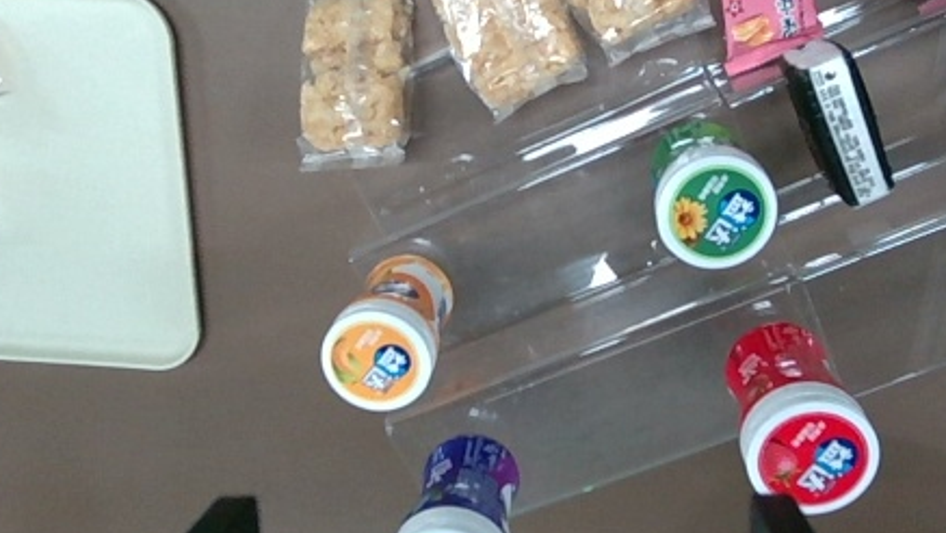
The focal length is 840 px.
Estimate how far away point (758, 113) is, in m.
0.516
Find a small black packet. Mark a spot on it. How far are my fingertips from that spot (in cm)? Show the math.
Where the fingertips would meet: at (513, 502), depth ≈ 15.5 cm
Small black packet: at (828, 89), depth ≈ 38.9 cm
Ahead = object depth - fingertip depth = 38.9 - 15.5 = 23.4 cm
Right of the fingertips ≈ 13.2 cm
Down from the fingertips ≈ -11.2 cm
Straight-line distance = sqrt(ahead^2 + right^2 + down^2) = sqrt(23.4^2 + 13.2^2 + (-11.2)^2) = 29.1 cm
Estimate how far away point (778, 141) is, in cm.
52.2
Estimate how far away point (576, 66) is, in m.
0.476
